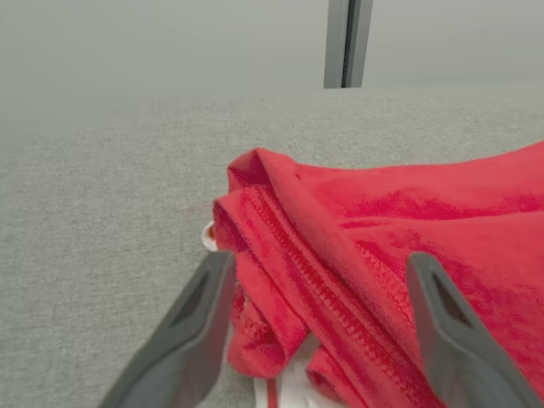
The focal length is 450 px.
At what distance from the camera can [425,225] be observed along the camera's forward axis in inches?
5.82

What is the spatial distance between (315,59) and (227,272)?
0.653m

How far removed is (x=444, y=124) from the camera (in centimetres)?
33.5

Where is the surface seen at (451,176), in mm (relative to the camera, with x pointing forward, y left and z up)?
(196, -82, 13)

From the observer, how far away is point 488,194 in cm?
17.9

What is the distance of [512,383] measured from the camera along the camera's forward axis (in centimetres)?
6.4

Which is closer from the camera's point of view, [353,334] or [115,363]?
[353,334]

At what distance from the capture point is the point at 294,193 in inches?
6.56

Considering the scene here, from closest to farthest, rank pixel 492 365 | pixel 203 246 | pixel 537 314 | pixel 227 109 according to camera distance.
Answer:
pixel 492 365
pixel 537 314
pixel 203 246
pixel 227 109

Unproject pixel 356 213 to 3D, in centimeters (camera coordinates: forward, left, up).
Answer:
(18.4, -3.5, -0.3)

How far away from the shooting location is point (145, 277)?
207 millimetres

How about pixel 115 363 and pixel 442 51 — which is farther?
pixel 442 51

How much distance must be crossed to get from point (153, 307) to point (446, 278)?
136 millimetres

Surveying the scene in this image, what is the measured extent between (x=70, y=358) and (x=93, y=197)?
0.354ft

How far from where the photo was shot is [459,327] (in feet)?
0.254

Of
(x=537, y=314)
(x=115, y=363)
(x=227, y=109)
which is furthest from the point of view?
(x=227, y=109)

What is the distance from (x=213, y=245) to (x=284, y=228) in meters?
0.063

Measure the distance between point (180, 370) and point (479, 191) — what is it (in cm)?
15.3

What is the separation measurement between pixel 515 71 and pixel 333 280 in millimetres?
764

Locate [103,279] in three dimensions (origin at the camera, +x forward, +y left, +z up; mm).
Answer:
(206, 73, -33)

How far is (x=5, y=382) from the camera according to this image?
0.551 ft

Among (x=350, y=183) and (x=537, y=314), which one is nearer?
(x=537, y=314)

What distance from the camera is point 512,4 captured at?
0.677 meters
